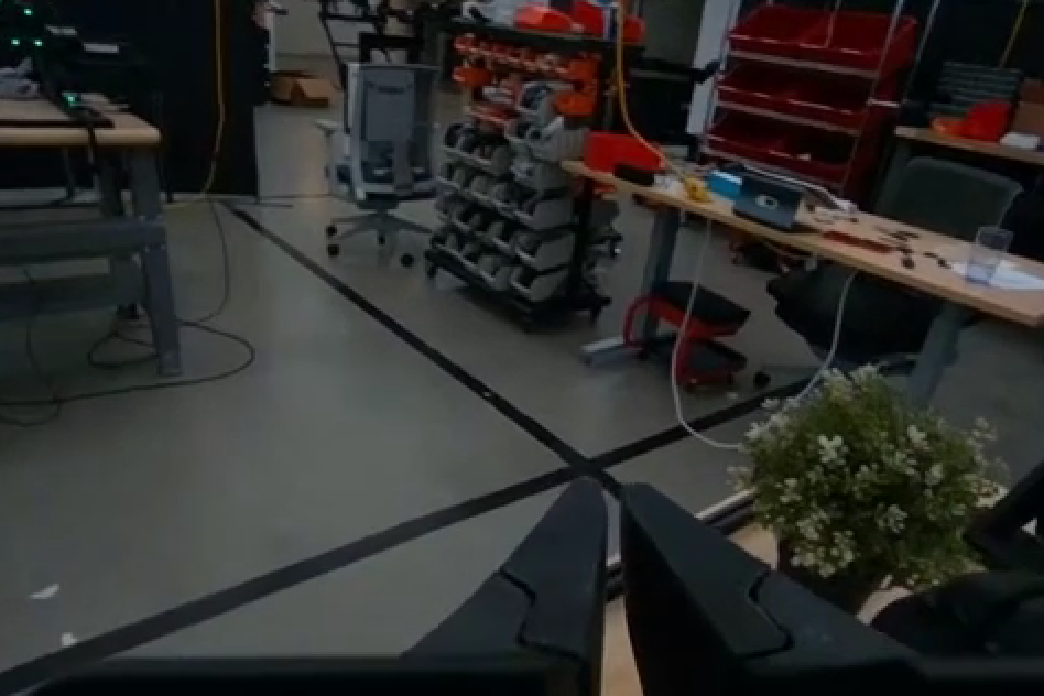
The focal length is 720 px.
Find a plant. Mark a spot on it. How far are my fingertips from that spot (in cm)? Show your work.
Where the fingertips would meet: at (614, 525), depth ~ 11.0 cm
Plant: at (868, 479), depth ~ 49.1 cm
Ahead = object depth - fingertip depth = 49.1 - 11.0 = 38.1 cm
Right of the fingertips ~ 21.1 cm
Down from the fingertips ~ 3.5 cm
Straight-line distance = sqrt(ahead**2 + right**2 + down**2) = sqrt(38.1**2 + 21.1**2 + 3.5**2) = 43.7 cm
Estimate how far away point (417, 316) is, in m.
3.572
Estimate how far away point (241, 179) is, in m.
4.906
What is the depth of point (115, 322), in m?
3.091
